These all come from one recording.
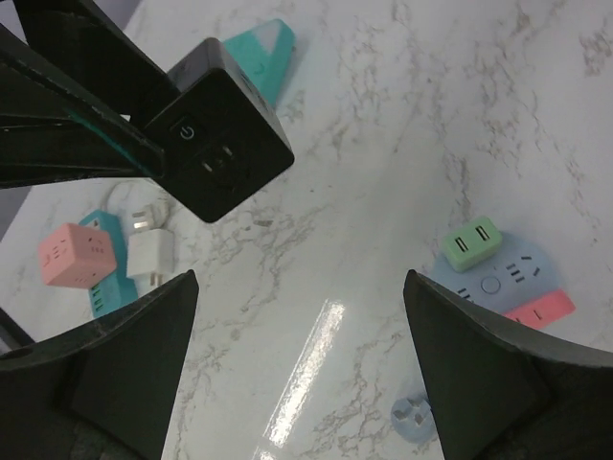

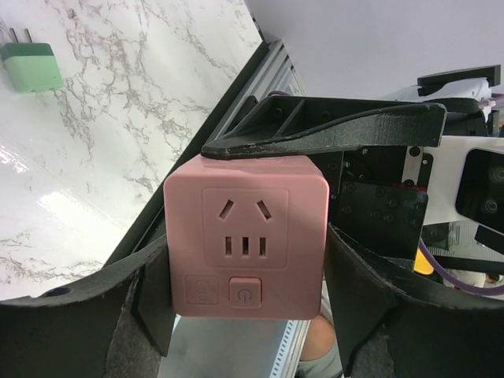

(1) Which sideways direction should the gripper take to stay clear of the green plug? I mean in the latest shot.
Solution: Right.
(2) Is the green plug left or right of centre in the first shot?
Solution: Right.
